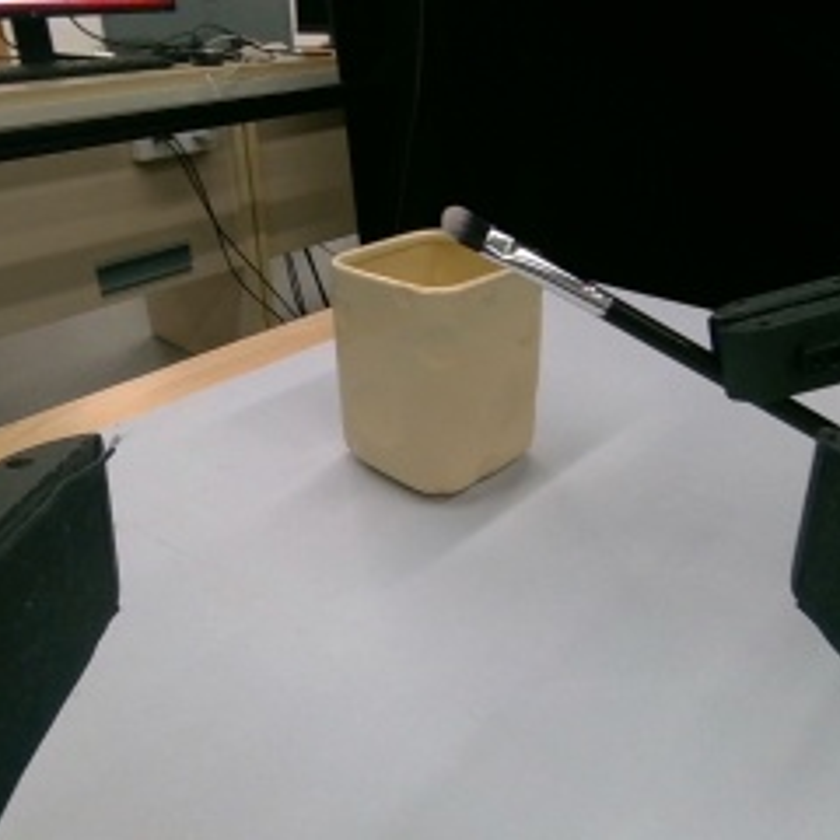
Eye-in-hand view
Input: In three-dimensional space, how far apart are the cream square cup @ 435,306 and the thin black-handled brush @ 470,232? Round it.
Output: 10 cm.
